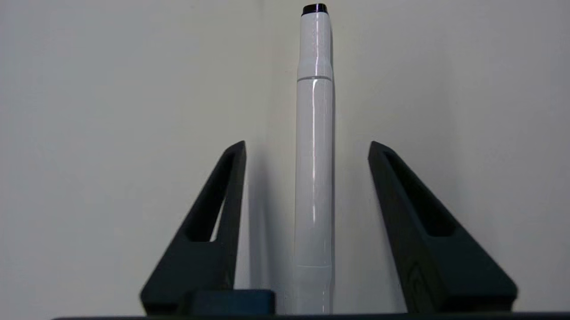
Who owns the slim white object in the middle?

Can't tell from the photo.

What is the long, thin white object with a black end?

It looks like a marker pen.

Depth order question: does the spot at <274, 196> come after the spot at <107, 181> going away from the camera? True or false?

false

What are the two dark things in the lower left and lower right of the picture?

They are the two fingers of a gripper.

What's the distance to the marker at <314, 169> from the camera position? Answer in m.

0.134

